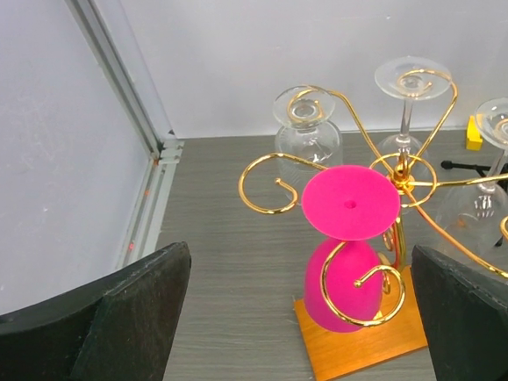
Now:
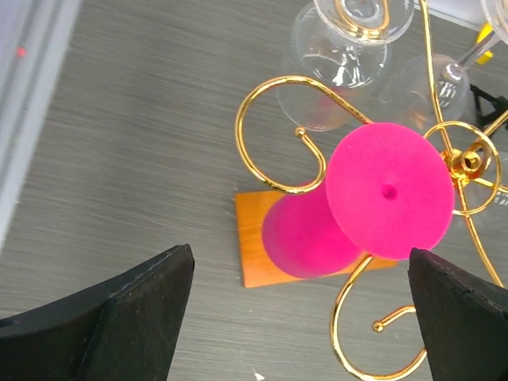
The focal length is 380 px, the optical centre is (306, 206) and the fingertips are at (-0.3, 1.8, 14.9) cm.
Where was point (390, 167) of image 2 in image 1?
[347, 190]
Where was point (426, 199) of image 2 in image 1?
[378, 201]
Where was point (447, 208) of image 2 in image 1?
[395, 203]
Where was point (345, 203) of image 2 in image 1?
[318, 216]
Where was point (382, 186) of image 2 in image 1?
[344, 202]
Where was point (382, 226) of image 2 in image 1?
[349, 223]
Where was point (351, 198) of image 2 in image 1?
[322, 213]
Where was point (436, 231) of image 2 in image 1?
[390, 217]
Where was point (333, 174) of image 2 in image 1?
[306, 202]
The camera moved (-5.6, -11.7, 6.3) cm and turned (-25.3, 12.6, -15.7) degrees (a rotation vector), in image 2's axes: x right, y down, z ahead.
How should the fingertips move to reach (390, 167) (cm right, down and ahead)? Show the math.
In image 1: (347, 190)
Lens distortion: small
Without the rotation = (347, 190) rotated by (25.3, -12.6, 15.7) degrees = (291, 10)
Shift in y = 10 - 167 = -157 px
Pixels from centre = 10 - 206 = -196 px
Depth = (focal length * move down - pixels from centre * move ahead) / shift = (380 * (-11.7) - (-196) * 6.3) / (-157) = (-4446 - (-1234.8)) / (-157) = -3211.2 / (-157) = 20.5 cm
Right of the camera = (x - centre x) * depth / focal length = (390 - 306) * 20.5 / 380 = 4.5 cm
Down from the camera = (y - centre y) * depth / focal length = (167 - 206) * 20.5 / 380 = -2.1 cm
From the fingertips = (right, down, depth) - fingertips = (4.5, -2.1, 20.5) - (-0.3, 1.8, 14.9) = (4.8, -3.9, 5.6) cm
Between the fingers? no
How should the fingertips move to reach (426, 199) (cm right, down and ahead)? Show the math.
In image 1: (378, 201)
Lens distortion: small
Without the rotation = (378, 201) rotated by (25.3, -12.6, 15.7) degrees = (319, 34)
Shift in y = 34 - 199 = -165 px
Pixels from centre = 34 - 206 = -172 px
Depth = (focal length * move down - pixels from centre * move ahead) / shift = (380 * (-11.7) - (-172) * 6.3) / (-165) = (-4446 - (-1083.6)) / (-165) = -3362.4 / (-165) = 20.4 cm
Right of the camera = (x - centre x) * depth / focal length = (426 - 306) * 20.4 / 380 = 6.4 cm
Down from the camera = (y - centre y) * depth / focal length = (199 - 206) * 20.4 / 380 = -0.4 cm
From the fingertips = (right, down, depth) - fingertips = (6.4, -0.4, 20.4) - (-0.3, 1.8, 14.9) = (6.7, -2.2, 5.5) cm
Between the fingers? no
